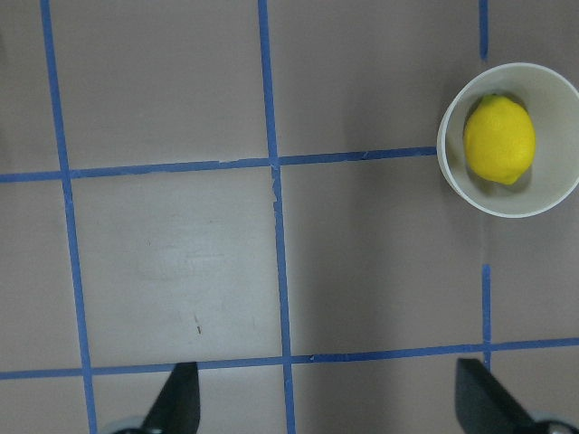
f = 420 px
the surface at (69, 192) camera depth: 483 mm.
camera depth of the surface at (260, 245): 491 mm.
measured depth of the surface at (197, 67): 469 mm.
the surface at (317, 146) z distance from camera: 479 mm.
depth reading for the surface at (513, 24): 467 mm.
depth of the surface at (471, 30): 467 mm.
